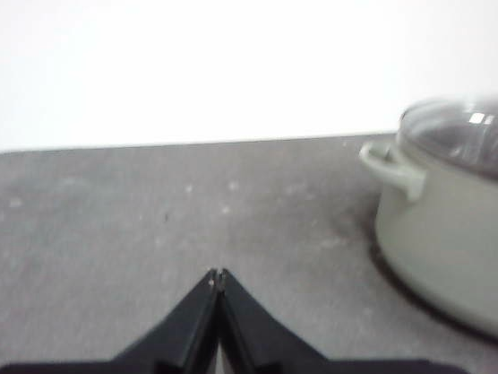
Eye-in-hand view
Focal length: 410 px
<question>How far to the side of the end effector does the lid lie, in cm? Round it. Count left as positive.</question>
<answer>-24</answer>
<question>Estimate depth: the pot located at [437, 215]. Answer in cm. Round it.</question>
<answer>31</answer>
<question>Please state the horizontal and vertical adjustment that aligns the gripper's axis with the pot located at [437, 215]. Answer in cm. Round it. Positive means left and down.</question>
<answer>(-17, 5)</answer>
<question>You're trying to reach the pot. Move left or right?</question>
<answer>right</answer>
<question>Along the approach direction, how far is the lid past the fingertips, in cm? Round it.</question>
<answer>31</answer>
